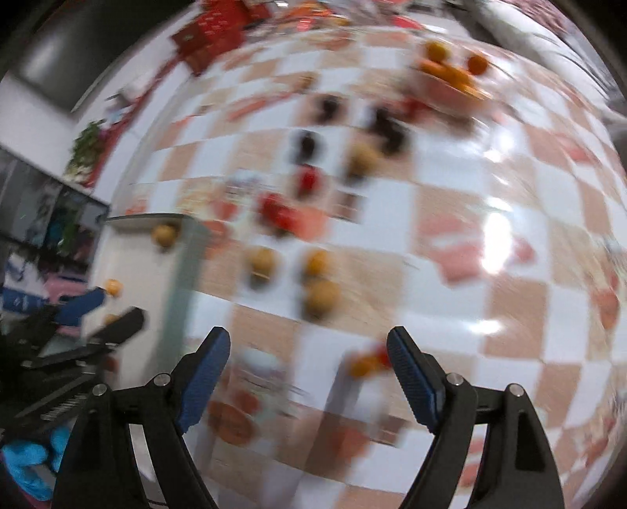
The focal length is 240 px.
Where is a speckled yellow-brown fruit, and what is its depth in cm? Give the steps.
Pixel: (323, 292)
Edge pixels: (305, 296), (338, 301)
Size in the image = √((338 - 305)² + (301 - 296)²) = 33 px
Actual size ≈ 2.3 cm
Depth = focal length · actual size / size in the image = 240 · 2.3 / 33 = 16.7 cm
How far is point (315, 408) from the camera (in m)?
0.158
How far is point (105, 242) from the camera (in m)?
0.262
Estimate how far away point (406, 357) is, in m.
0.086
